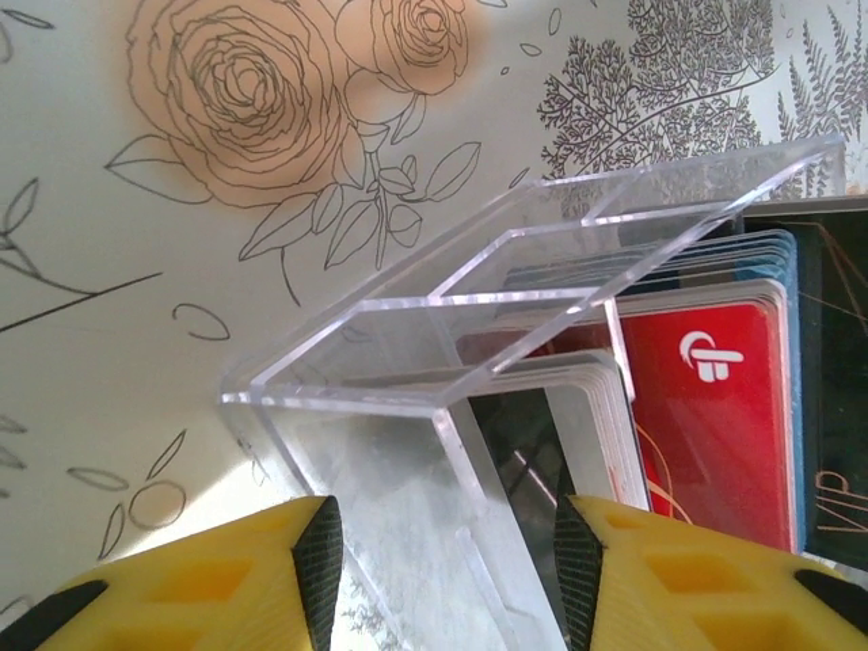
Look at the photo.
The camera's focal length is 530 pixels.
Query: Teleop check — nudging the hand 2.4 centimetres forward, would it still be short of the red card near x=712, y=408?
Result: no
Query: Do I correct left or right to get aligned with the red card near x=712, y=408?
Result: Right, I think.
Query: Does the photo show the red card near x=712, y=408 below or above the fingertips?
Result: In the photo, the red card near x=712, y=408 is above the fingertips.
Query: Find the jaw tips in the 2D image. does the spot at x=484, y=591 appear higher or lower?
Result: In the 2D image, the spot at x=484, y=591 appears lower than the jaw tips.
